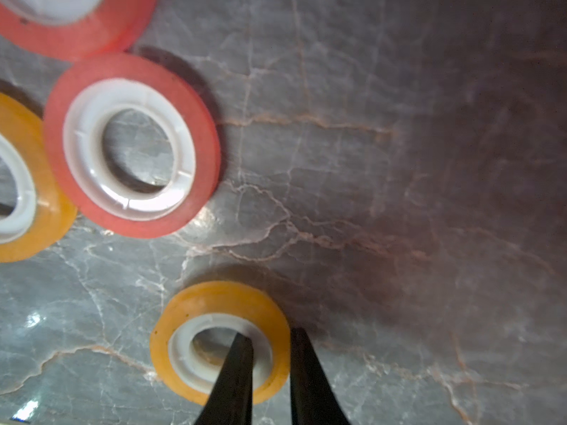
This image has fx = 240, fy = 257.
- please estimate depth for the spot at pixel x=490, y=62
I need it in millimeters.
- That's 74 mm.
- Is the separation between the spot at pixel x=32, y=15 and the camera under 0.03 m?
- No
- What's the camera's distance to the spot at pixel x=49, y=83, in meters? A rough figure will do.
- The spot at pixel x=49, y=83 sits about 0.07 m away.
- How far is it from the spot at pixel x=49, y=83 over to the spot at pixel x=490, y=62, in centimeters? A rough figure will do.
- 13 cm or so.
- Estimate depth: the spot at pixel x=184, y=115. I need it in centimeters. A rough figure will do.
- The camera is 7 cm from the spot at pixel x=184, y=115.
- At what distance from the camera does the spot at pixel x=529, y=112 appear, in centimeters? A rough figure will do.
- Around 8 cm.
